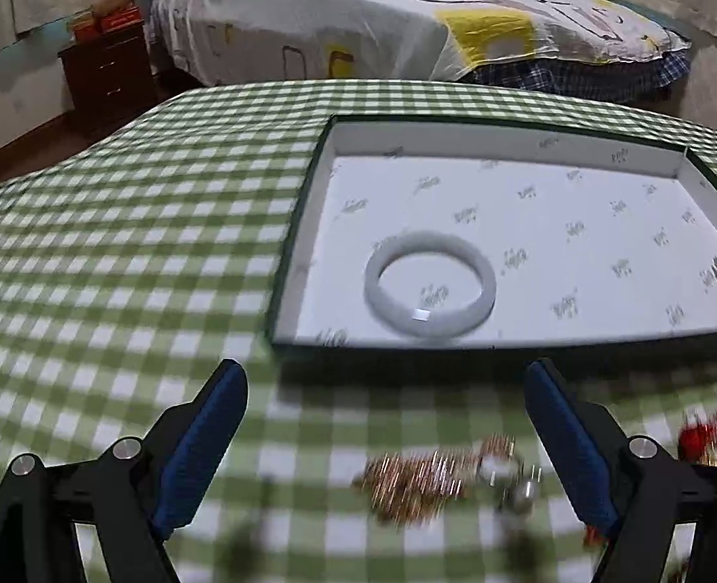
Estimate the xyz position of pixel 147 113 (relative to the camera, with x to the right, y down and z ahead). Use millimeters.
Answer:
(-308, -247, 487)

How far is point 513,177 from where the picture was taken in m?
0.289

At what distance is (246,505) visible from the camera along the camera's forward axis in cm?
14.3

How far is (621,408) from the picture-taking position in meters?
0.160

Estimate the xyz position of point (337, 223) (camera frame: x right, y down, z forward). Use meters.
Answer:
(-0.013, -0.043, 0.257)

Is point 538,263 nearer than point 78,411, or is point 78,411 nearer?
point 78,411

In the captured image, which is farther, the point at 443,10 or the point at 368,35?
the point at 368,35

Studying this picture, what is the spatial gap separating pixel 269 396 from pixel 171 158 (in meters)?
0.267

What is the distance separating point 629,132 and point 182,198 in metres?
0.494

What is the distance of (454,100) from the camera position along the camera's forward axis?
442 mm

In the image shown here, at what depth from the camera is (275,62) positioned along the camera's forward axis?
838 mm

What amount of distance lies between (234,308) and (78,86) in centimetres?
207.3

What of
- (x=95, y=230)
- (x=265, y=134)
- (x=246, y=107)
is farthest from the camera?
(x=246, y=107)

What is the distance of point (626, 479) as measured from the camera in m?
0.064

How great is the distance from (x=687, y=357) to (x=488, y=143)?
8.67 inches

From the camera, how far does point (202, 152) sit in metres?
0.339

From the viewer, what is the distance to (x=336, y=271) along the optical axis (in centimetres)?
22.8

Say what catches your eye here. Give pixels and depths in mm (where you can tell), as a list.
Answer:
- dark nightstand (103, 76): 1510 mm
- table (58, 295): 223 mm
- bed (387, 12): 522 mm
- white bangle (430, 283)
- shallow white-lined box (314, 201): 247 mm
